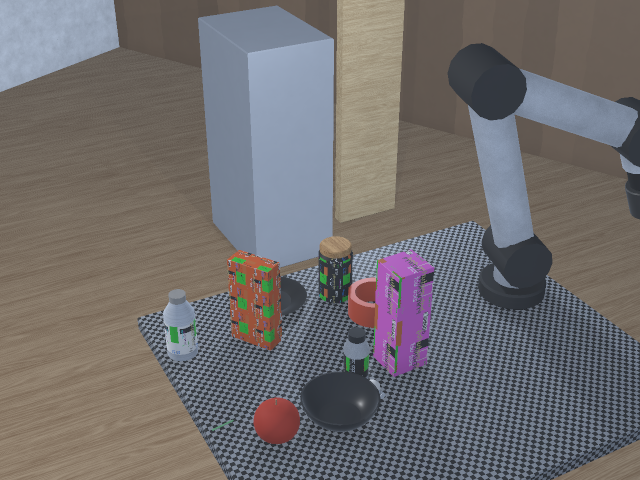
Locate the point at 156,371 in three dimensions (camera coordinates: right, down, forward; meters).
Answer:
(-0.505, 0.407, 2.735)

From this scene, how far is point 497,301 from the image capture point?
174.5 centimetres

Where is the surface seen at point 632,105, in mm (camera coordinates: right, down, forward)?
(593, -255, 1680)

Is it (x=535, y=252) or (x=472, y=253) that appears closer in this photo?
(x=535, y=252)

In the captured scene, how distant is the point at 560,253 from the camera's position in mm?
3320

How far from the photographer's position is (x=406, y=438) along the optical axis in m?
1.440

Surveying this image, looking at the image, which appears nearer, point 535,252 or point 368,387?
point 368,387

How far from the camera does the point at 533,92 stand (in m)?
1.536

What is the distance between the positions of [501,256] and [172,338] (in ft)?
2.106

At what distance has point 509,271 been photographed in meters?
1.698

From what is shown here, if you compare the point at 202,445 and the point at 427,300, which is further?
the point at 202,445

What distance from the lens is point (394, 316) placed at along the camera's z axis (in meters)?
1.510

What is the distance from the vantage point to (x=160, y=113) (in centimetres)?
445.8

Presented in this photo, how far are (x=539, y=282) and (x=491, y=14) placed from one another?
237.7cm

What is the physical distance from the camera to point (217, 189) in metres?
3.365

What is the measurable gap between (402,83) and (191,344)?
291.3 cm

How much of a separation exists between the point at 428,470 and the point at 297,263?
1.919 metres
